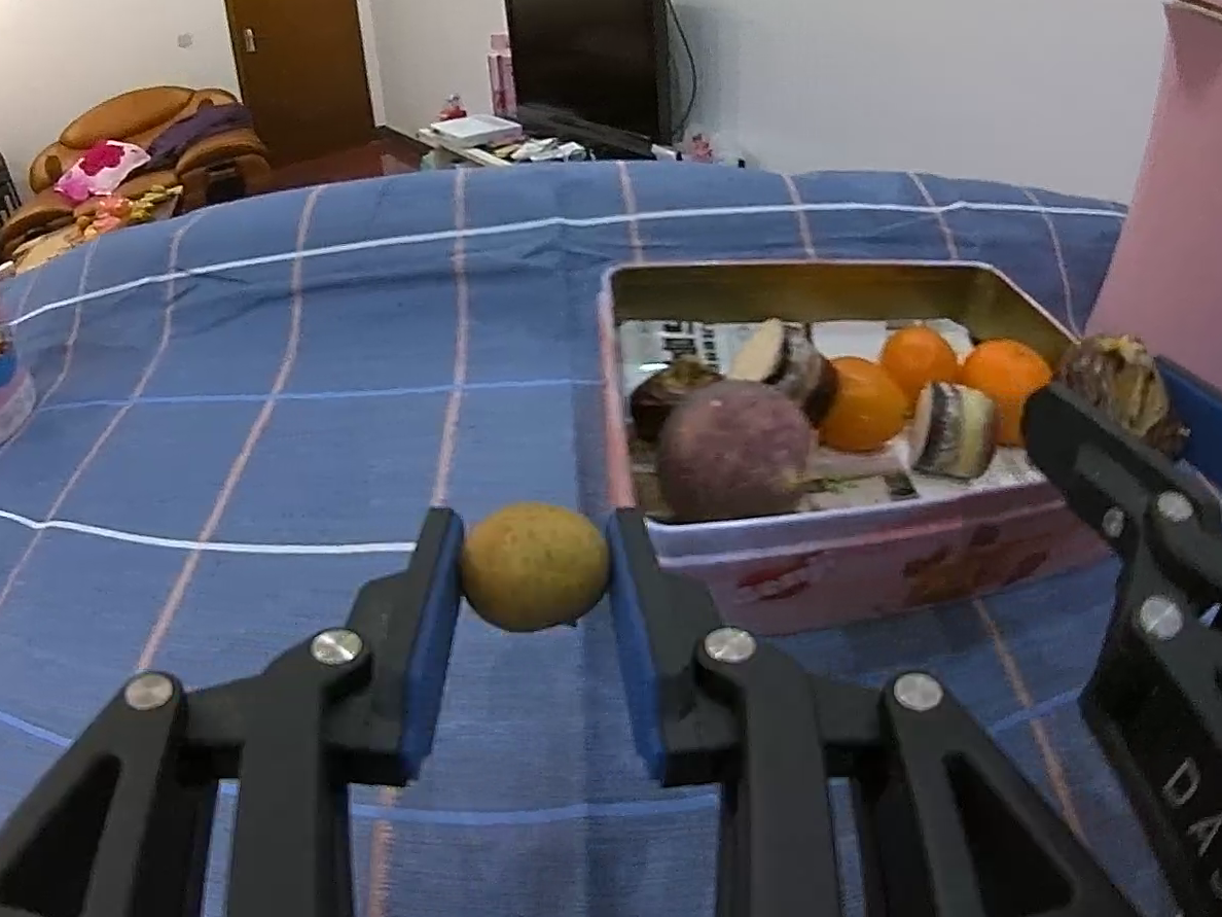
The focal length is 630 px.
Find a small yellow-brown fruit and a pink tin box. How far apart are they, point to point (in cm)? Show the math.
Small yellow-brown fruit: at (536, 564), depth ~ 10.0 cm
Pink tin box: at (856, 559), depth ~ 14.0 cm
Gap across the image ~ 8.3 cm
Depth gap = 14.0 - 10.0 = 4.0 cm
Distance = sqrt(gap across the image**2 + depth gap**2) = sqrt(8.3**2 + 4.0**2) = 9.2 cm
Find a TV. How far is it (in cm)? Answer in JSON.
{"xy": [587, 39], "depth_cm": 156.3}
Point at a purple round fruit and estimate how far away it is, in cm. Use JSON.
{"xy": [735, 444], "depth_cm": 16.8}
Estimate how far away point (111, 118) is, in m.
2.870
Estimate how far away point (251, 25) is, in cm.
339.1
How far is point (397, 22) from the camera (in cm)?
332.1
